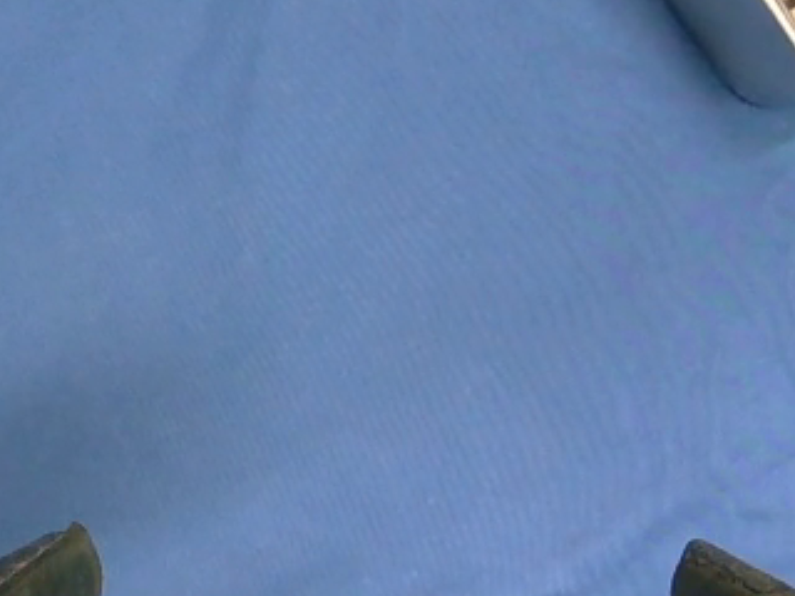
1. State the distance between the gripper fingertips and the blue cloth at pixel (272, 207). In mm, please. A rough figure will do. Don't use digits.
one hundred fifty-four millimetres
